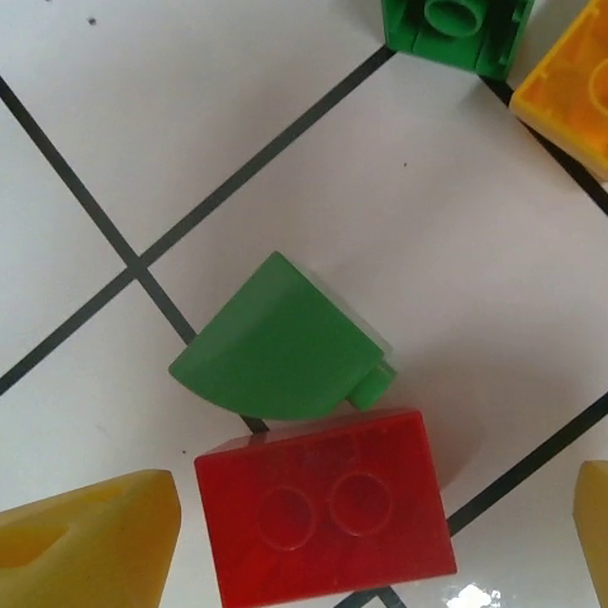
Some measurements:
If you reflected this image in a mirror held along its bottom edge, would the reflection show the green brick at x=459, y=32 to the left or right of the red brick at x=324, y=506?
right
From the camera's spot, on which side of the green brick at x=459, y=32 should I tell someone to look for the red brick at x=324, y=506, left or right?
left
